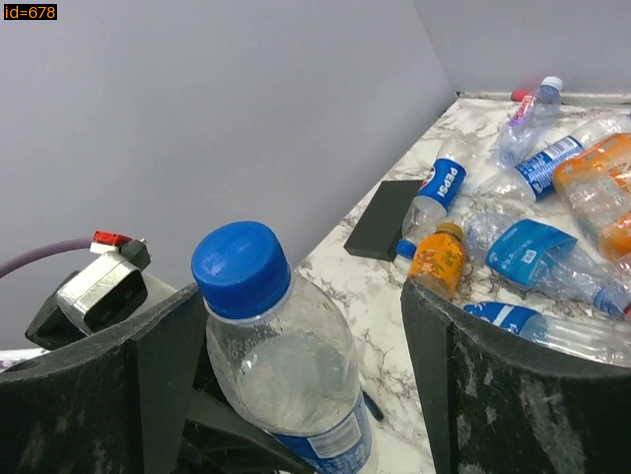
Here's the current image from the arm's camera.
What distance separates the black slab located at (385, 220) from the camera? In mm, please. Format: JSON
{"value_mm": 666}
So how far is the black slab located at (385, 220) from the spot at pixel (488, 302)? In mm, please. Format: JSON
{"value_mm": 269}
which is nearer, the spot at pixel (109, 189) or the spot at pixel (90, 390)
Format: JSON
{"value": "spot at pixel (90, 390)"}
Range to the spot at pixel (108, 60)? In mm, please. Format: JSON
{"value_mm": 564}
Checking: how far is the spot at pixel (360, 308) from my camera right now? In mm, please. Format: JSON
{"value_mm": 611}
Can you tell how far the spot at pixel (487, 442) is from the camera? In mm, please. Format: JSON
{"value_mm": 74}
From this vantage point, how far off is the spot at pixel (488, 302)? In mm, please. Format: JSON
{"value_mm": 428}
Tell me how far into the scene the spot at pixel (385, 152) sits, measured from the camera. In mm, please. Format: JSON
{"value_mm": 841}
